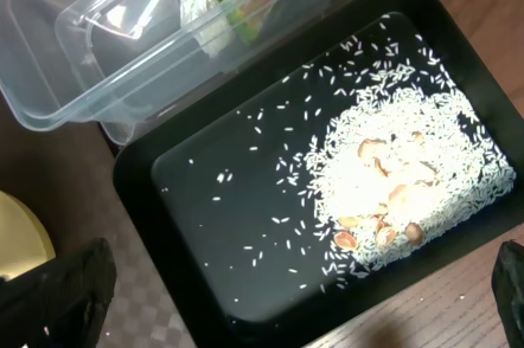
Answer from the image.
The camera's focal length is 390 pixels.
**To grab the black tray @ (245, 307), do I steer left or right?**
Should be left.

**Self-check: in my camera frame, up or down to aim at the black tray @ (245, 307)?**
That's a move down.

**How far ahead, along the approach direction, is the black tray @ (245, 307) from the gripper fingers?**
5.7 inches or so.

